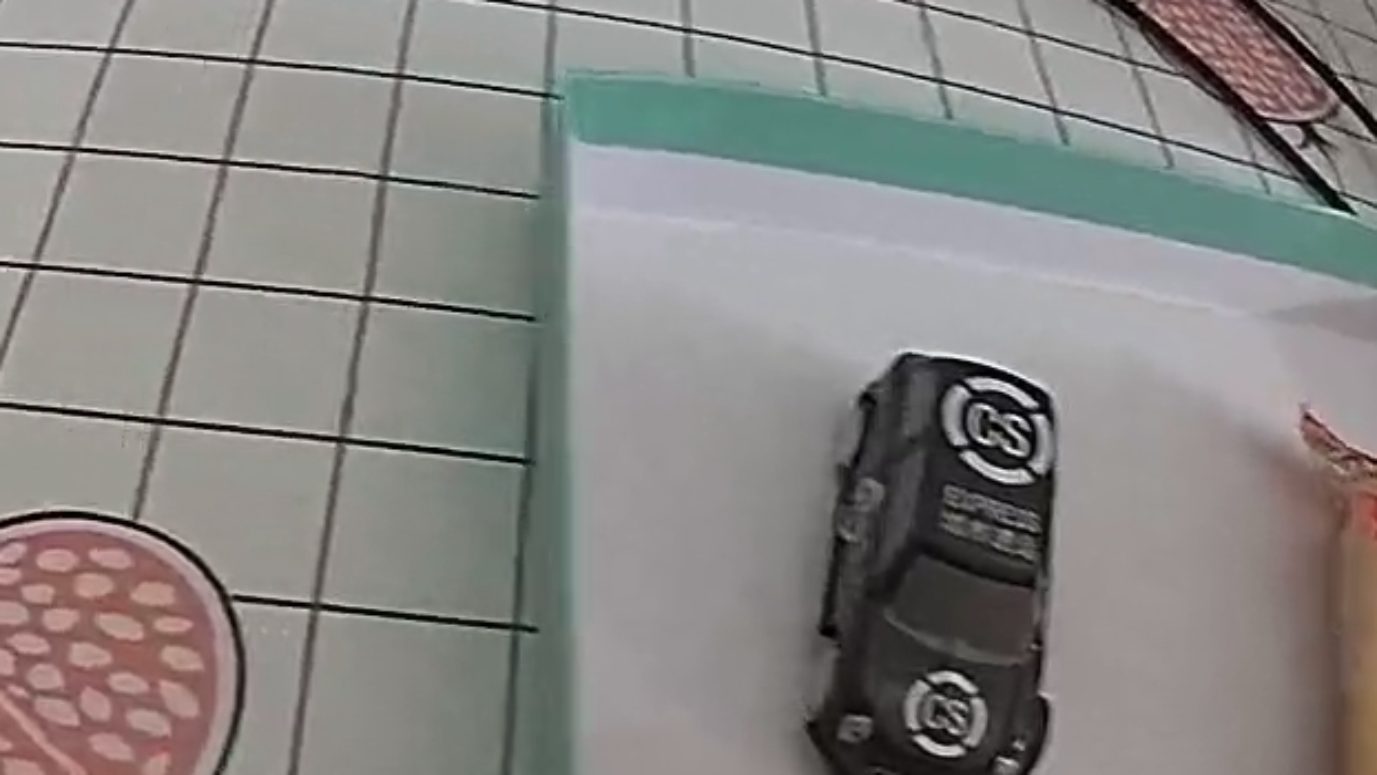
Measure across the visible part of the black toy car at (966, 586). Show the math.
True span ≈ 3.2 cm
Edge pixels: (826, 574), (1047, 593)
Span in the image = √((1047 - 826)² + (593 - 574)²) = 222 px
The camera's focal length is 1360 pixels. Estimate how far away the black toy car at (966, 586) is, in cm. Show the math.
Depth = focal length × true span / span in the image = 1360 × 3.2 / 222 = 19.6 cm
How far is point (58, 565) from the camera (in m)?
0.191
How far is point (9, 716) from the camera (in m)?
0.180
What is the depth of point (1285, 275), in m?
0.256
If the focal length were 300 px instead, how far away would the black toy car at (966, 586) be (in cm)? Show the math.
Depth = focal length × true span / span in the image = 300 × 3.2 / 222 = 4.3 cm
